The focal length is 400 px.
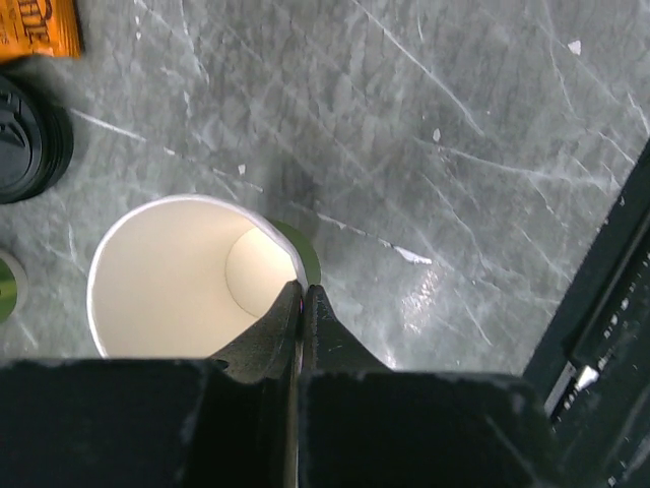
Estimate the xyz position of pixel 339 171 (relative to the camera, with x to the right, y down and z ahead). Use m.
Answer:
(0.012, -0.055, 0.290)

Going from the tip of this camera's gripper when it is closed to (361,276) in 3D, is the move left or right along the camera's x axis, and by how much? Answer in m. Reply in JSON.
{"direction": "right", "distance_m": 0.034}

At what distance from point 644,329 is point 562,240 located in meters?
0.090

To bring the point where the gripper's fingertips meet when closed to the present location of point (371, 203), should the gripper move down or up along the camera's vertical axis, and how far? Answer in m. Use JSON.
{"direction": "up", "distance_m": 0.049}

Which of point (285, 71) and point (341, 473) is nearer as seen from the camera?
point (341, 473)

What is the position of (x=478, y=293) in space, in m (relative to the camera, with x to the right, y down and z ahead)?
(0.115, 0.035, 0.294)

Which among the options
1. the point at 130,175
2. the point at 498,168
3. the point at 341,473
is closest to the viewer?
the point at 341,473

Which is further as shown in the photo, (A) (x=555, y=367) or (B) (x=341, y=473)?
(A) (x=555, y=367)

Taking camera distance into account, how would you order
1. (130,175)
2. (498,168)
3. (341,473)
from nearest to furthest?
(341,473), (498,168), (130,175)

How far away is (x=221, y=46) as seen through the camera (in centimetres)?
28.3

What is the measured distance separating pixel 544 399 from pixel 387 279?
0.156m

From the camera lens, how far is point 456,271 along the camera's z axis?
11.56 inches

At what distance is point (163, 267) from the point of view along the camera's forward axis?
183 mm

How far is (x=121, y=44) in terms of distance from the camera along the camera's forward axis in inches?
11.36

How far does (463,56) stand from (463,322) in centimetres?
19.0

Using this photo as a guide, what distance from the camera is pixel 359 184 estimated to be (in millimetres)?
290

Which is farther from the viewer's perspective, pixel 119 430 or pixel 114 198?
pixel 114 198

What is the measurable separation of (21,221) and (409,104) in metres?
0.314

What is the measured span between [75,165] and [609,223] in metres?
0.399

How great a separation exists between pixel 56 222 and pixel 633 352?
45.1cm

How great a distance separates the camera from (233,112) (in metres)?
0.289

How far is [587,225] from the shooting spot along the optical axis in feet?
0.923

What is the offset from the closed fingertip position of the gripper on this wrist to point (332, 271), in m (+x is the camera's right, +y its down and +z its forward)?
(0.013, 0.001, 0.151)

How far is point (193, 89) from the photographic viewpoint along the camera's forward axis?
0.289 m

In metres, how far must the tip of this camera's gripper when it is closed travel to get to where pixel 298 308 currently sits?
0.031

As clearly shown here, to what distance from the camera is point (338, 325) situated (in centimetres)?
10.1

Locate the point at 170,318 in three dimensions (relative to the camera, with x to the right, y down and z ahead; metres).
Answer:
(-0.072, 0.034, 0.185)
